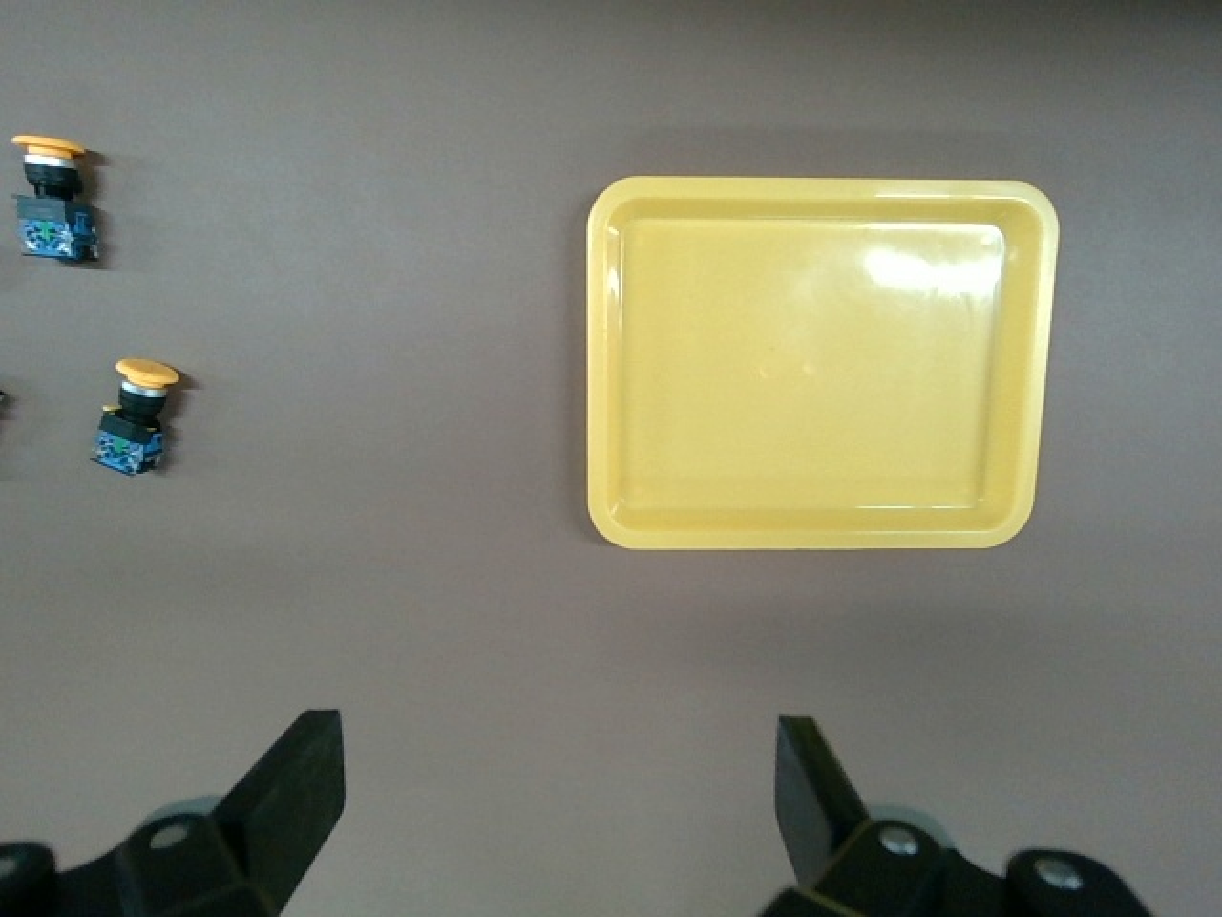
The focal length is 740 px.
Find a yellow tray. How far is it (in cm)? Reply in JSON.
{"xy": [821, 348], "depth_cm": 55.6}
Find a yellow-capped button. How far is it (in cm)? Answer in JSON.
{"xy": [146, 373], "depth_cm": 52.6}
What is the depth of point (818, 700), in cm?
60.3
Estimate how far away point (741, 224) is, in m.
0.54
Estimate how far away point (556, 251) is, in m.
0.54
